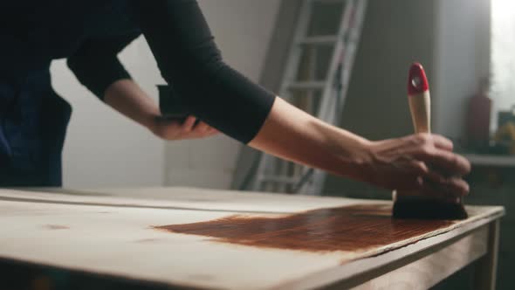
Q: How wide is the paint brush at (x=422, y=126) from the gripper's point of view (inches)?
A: 3.5in
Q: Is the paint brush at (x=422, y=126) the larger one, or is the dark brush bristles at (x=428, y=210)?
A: the paint brush
